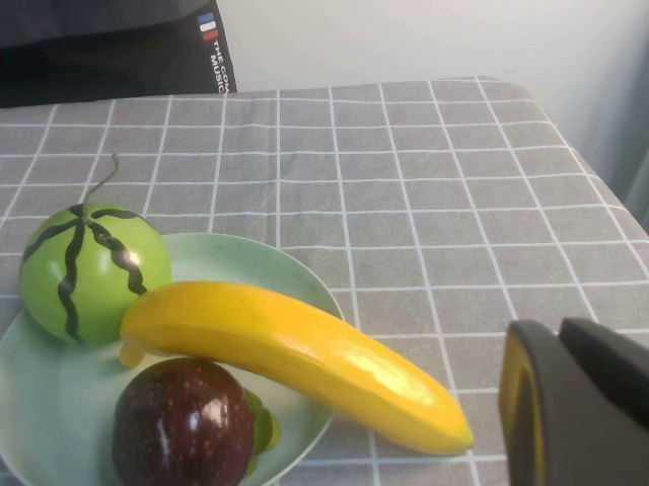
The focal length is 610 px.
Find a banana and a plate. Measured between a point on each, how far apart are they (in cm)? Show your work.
Banana: pixel (260, 331), depth ≈ 27.6 cm
Plate: pixel (59, 390), depth ≈ 33.0 cm
Gap in the image plane ≈ 11.8 cm
Depth gap = 33.0 − 27.6 = 5.4 cm
Straight-line distance = √(gap in the image plane² + depth gap²) = √(11.8² + 5.4²) = 13.0 cm
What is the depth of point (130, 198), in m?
0.463
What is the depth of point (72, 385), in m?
0.334
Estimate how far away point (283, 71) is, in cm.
92.8
